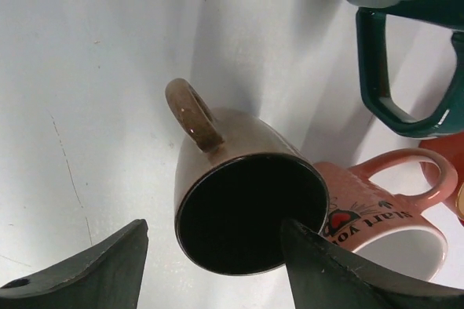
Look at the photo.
How close are the fingertips to the dark green mug handle at (385, 70), distance-wise?
(A) 1.8 centimetres
(B) 5.8 centimetres
(C) 10.5 centimetres
(D) 3.2 centimetres
(C) 10.5 centimetres
